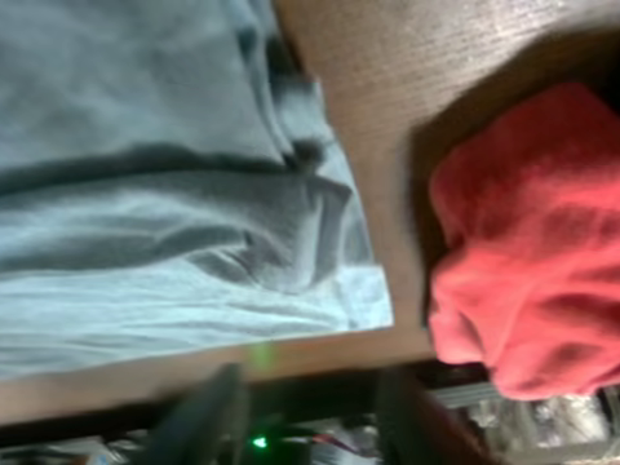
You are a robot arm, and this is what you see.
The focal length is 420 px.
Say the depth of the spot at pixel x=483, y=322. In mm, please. 158 mm.
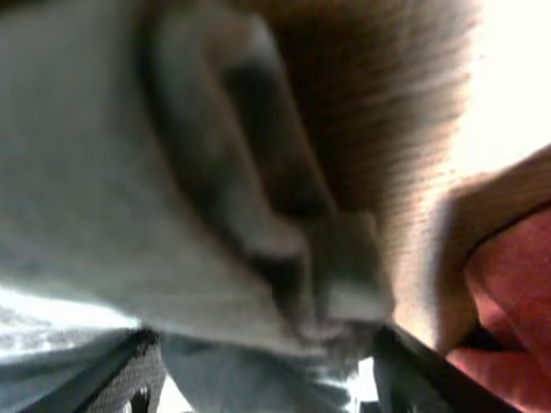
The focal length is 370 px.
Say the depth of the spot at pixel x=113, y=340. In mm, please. 78 mm.
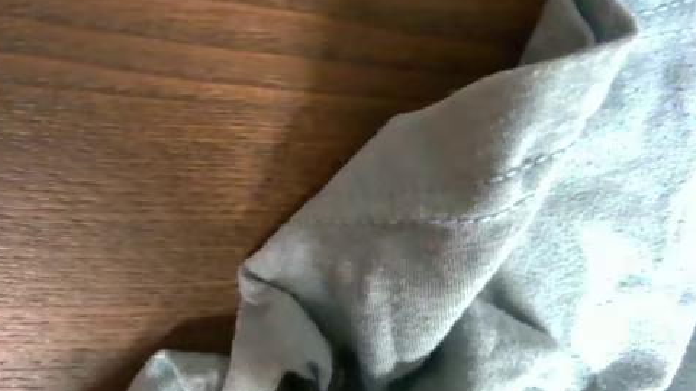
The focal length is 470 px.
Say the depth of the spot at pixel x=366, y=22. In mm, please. 90 mm.
